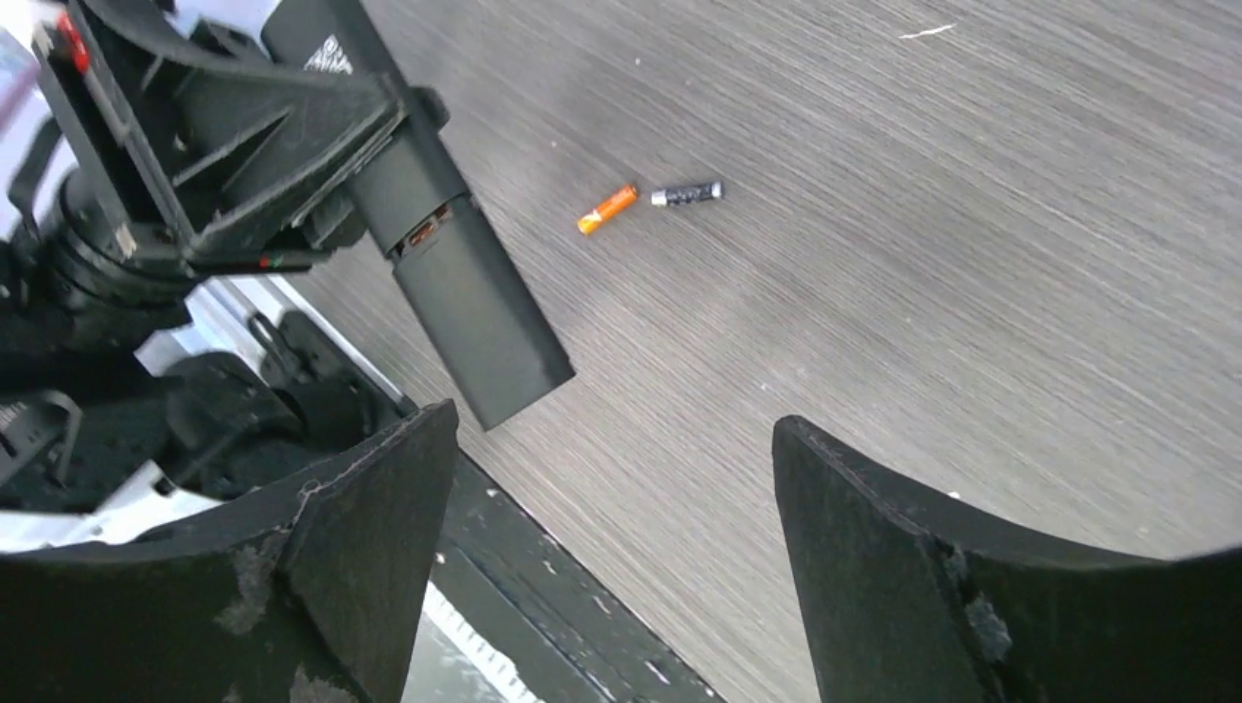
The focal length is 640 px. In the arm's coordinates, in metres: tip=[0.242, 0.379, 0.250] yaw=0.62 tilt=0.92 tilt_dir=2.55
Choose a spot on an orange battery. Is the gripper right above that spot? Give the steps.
Orange battery: pixel (608, 210)
Going straight down, the gripper lands at: (790, 368)
Gap right in the picture ~ -0.108 m
Gap up in the picture ~ 0.094 m
Picture right, in the arm's axes = (cos(yaw), sin(yaw)) = (cos(0.62), sin(0.62)) = (0.814, 0.581)
Picture up, in the arm's axes = (-sin(yaw), cos(yaw)) = (-0.581, 0.814)
Move = gap right * picture right + gap up * picture up = -0.108 * (0.814, 0.581) + 0.094 * (-0.581, 0.814) = (-0.143, 0.014) m
New position = tip + move = (0.242, 0.379) + (-0.143, 0.014) = (0.099, 0.393) m
Length of the move = sqrt((-0.143)**2 + 0.014**2) = 0.144 m
Lined up (within 0.02 m)? 0.144 >= 0.02, so no
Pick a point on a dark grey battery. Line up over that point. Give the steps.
Dark grey battery: pixel (686, 192)
Going straight down, the gripper lands at: (790, 368)
Gap right in the picture ~ -0.059 m
Gap up in the picture ~ 0.101 m
Picture right, in the arm's axes = (cos(yaw), sin(yaw)) = (cos(0.62), sin(0.62)) = (0.814, 0.581)
Picture up, in the arm's axes = (-sin(yaw), cos(yaw)) = (-0.581, 0.814)
Move = gap right * picture right + gap up * picture up = -0.059 * (0.814, 0.581) + 0.101 * (-0.581, 0.814) = (-0.107, 0.048) m
New position = tip + move = (0.242, 0.379) + (-0.107, 0.048) = (0.135, 0.427) m
Length of the move = sqrt((-0.107)**2 + 0.048**2) = 0.117 m
Lined up before the move (within 0.02 m)? 0.117 >= 0.02, so no
